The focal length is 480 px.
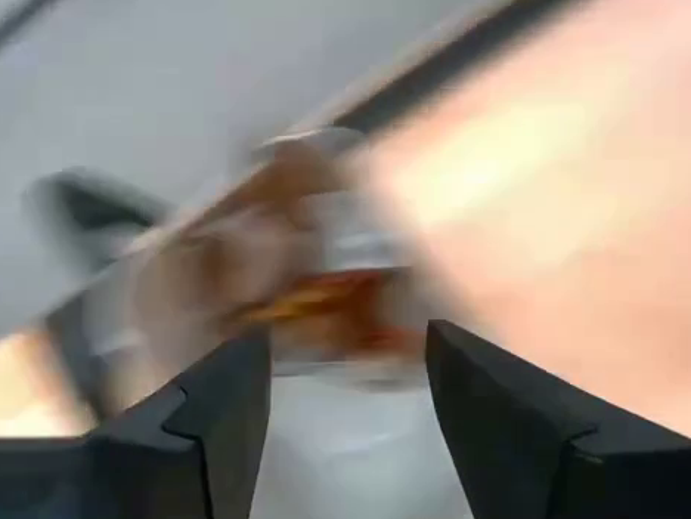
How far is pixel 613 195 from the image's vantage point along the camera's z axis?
0.266 metres

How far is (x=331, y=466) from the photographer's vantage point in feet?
0.904

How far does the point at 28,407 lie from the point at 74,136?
1171mm

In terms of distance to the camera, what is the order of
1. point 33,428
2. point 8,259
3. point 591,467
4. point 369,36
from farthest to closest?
point 8,259, point 369,36, point 33,428, point 591,467

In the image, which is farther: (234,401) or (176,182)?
(176,182)

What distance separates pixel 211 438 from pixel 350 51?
1.210 meters

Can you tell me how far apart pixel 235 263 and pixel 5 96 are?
150.3cm

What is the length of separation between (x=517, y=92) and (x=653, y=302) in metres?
0.132

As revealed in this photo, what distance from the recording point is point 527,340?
0.267 meters

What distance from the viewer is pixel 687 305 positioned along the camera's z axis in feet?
0.847

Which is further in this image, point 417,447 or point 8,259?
point 8,259

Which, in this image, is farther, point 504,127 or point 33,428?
point 33,428

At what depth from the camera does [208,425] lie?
0.061m

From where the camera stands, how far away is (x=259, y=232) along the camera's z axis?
8.64 inches

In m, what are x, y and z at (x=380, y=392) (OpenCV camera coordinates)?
(0.019, 0.076, 0.276)

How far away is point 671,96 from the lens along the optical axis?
0.266 m

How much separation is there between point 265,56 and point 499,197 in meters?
1.064

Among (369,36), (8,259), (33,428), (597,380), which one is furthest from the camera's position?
(8,259)

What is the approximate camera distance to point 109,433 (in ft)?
0.185

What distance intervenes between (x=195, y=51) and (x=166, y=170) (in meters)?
0.322

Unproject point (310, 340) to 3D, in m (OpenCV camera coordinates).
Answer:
(-0.016, 0.037, 0.215)

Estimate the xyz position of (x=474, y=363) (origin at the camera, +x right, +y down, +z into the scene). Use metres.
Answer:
(0.022, 0.018, 0.084)

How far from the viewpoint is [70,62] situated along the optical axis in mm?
1272
